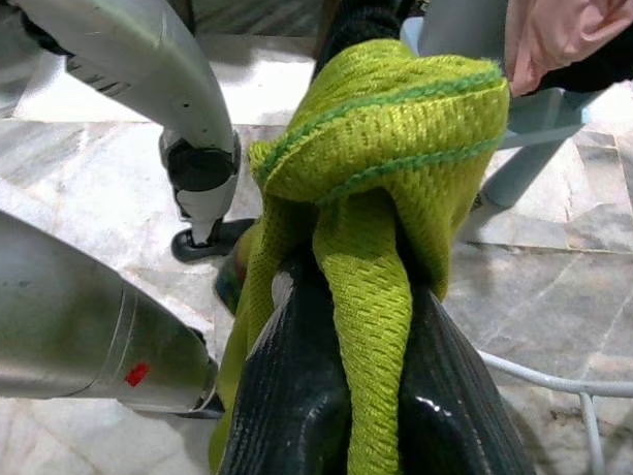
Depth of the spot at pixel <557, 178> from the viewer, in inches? Approximately 41.5 in.
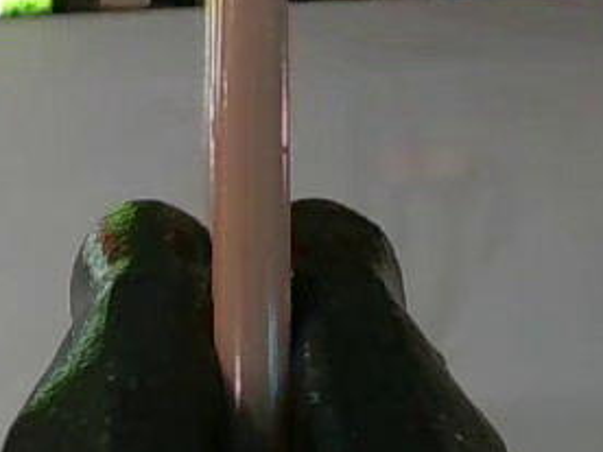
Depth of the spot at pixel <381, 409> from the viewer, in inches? Approximately 2.5 in.
